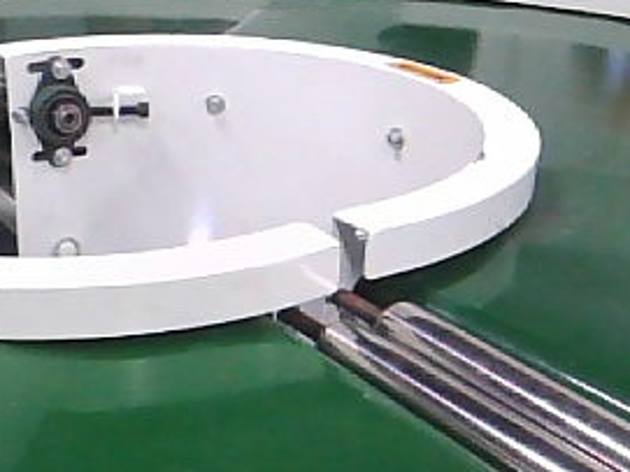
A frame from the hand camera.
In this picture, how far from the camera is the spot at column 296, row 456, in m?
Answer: 0.532
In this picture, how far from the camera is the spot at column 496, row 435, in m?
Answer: 0.560
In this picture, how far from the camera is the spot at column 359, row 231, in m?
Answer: 0.688
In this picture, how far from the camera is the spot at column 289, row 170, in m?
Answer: 1.125
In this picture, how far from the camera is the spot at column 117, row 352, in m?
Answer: 0.610
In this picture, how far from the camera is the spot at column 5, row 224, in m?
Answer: 1.125
